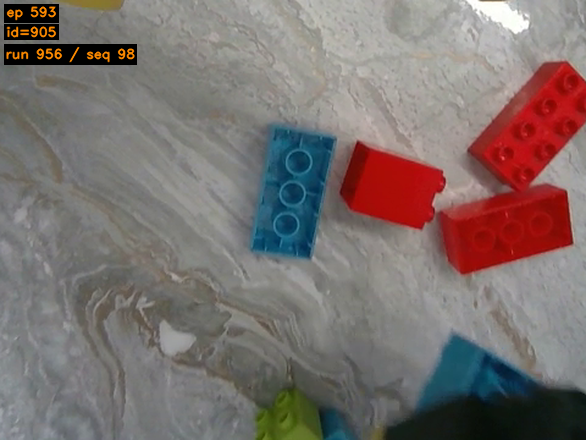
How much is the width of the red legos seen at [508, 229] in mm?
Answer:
35 mm
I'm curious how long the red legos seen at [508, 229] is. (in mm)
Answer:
68 mm
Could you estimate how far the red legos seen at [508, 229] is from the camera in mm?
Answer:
250 mm
